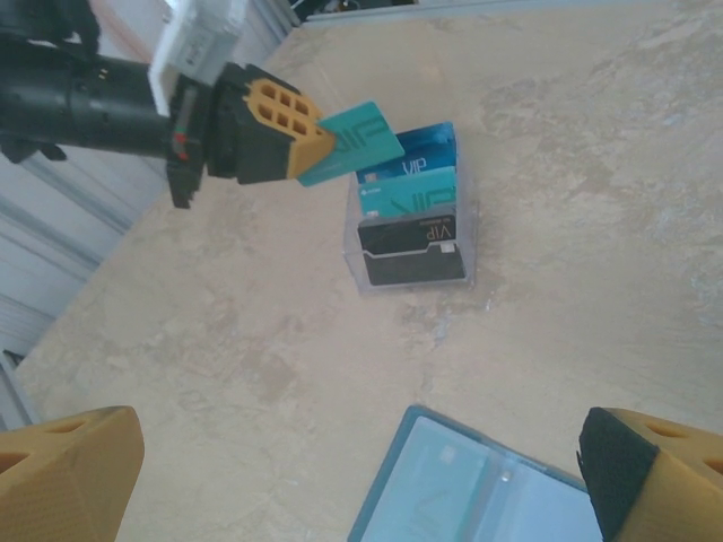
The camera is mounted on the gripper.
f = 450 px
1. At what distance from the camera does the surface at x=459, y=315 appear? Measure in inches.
Approximately 14.1 inches.
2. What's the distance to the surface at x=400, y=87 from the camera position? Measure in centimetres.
About 55.5 centimetres.
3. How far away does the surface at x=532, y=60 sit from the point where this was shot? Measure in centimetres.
It's roughly 47.2 centimetres from the lens.
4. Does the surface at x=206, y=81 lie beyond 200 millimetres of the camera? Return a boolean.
True
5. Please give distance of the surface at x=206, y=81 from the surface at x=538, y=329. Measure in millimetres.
approx 272 millimetres
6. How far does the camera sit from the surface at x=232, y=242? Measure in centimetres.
About 54.4 centimetres.
